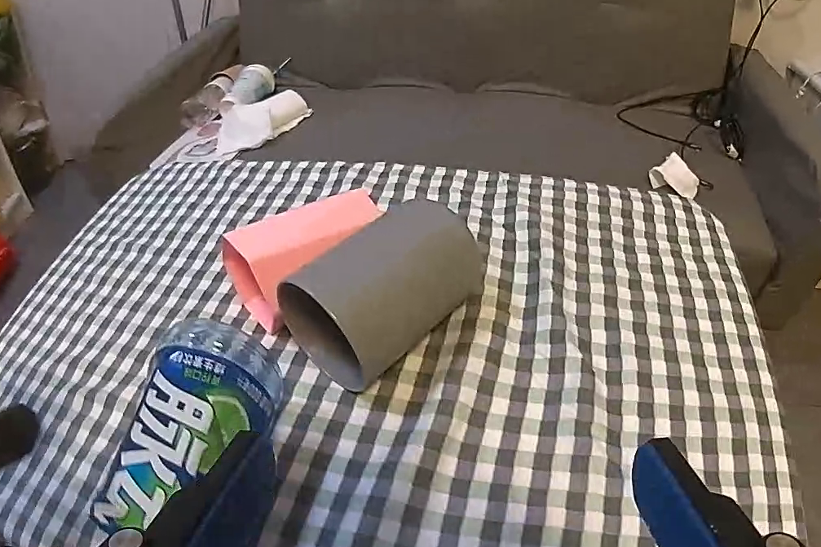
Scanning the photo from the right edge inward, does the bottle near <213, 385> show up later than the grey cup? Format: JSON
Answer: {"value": "yes"}
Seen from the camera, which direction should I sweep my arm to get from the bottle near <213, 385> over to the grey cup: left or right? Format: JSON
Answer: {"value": "right"}
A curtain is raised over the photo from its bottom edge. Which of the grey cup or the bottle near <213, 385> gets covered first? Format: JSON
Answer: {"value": "the bottle"}
